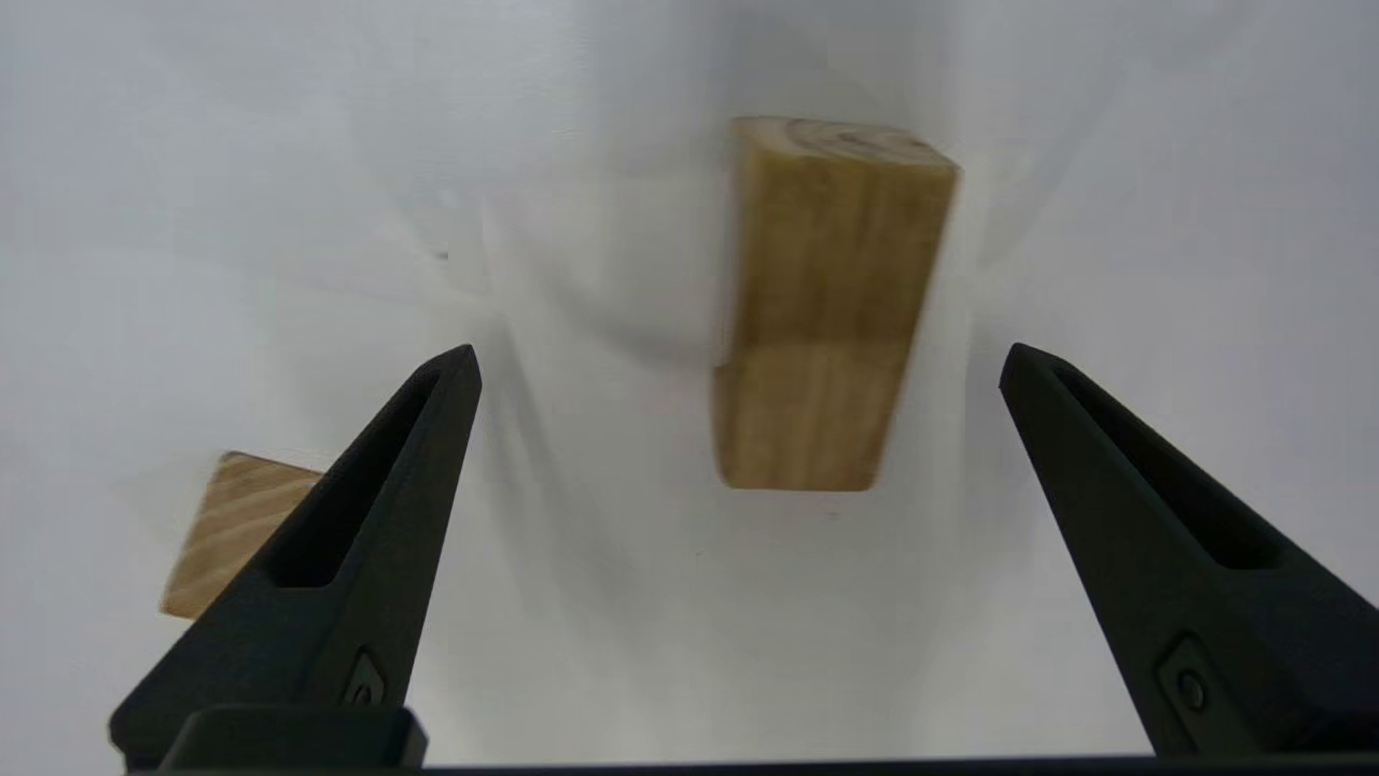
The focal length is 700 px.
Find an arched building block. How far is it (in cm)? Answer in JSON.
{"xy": [823, 314], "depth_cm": 11.0}
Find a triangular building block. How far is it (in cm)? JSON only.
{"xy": [232, 528], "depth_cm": 15.6}
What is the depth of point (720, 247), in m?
0.14
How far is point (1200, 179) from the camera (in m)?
0.13
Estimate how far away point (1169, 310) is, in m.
0.15
